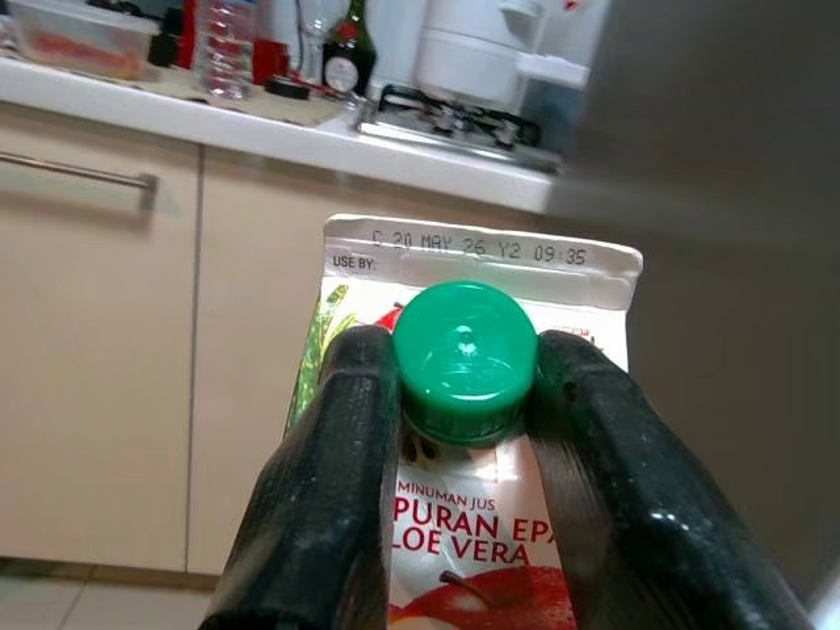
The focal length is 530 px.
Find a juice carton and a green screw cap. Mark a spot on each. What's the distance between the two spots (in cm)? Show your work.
Juice carton: at (478, 550), depth ≈ 10.0 cm
Green screw cap: at (465, 344), depth ≈ 9.4 cm
Gap in the image plane ≈ 4.0 cm
Depth gap = 10.0 − 9.4 = 0.6 cm
Distance = √(gap in the image plane² + depth gap²) = √(4.0² + 0.6²) = 4.0 cm
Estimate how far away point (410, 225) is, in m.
0.12
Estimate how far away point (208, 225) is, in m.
0.59
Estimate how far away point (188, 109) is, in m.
0.53
